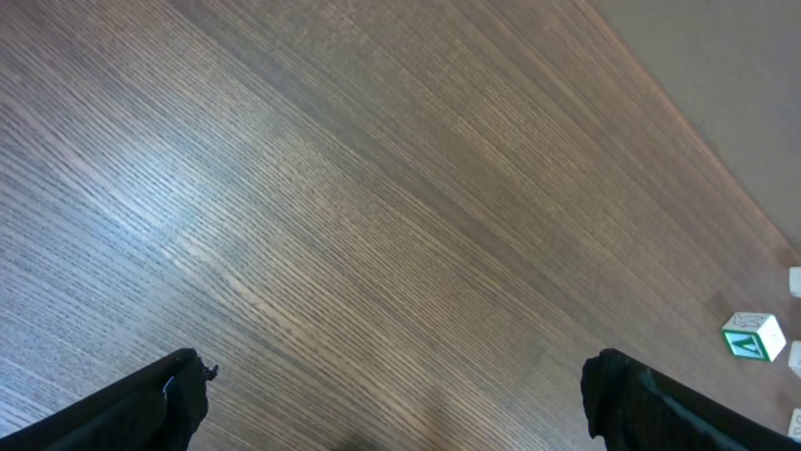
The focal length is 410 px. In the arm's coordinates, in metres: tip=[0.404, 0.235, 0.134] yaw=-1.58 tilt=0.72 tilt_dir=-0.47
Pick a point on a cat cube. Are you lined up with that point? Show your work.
Cat cube: at (752, 332)
Going straight down, the gripper lands at: (304, 327)
Gap right in the image ≈ 0.374 m
Gap up in the image ≈ -0.008 m
Image right, in the arm's axes = (cos(yaw), sin(yaw)) = (cos(-1.58), sin(-1.58)) = (-0.009, -1.000)
Image up, in the arm's axes = (-sin(yaw), cos(yaw)) = (1.000, -0.009)
Move = gap right × image right + gap up × image up = 0.374 × (-0.009, -1.000) + (-0.008) × (1.000, -0.009) = (-0.011, -0.374) m
New position = tip + move = (0.404, 0.235) + (-0.011, -0.374) = (0.393, -0.139) m
Length of the move = √((-0.011)² + (-0.374)²) = 0.374 m
Lined up (within 0.02 m)? 0.374 ≥ 0.02, so no
